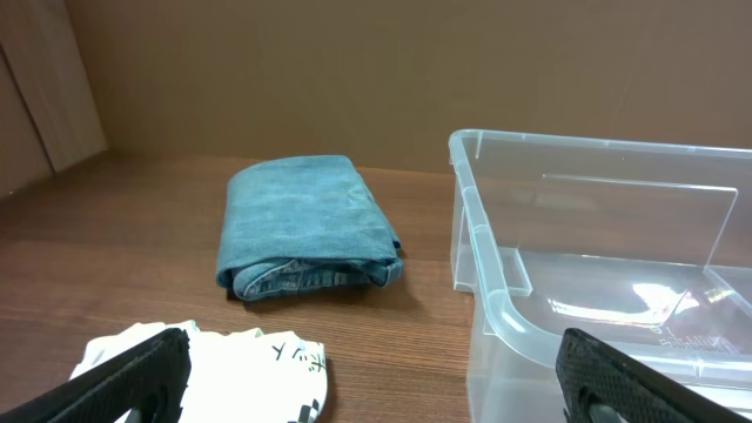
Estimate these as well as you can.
The remaining forward travel before the fingers are even with the blue cloth seen at (x=309, y=236) is 24.0 cm.
Laterally, the blue cloth seen at (x=309, y=236) lies away from the gripper tips by 6.3 cm to the left.
Before approaching the white garment seen at (x=256, y=381), the arm must first move 7.6 cm to the left and 13.1 cm down.
Moving straight along its axis, the tool tip reaches the level of the white garment seen at (x=256, y=381) after 9.9 cm.
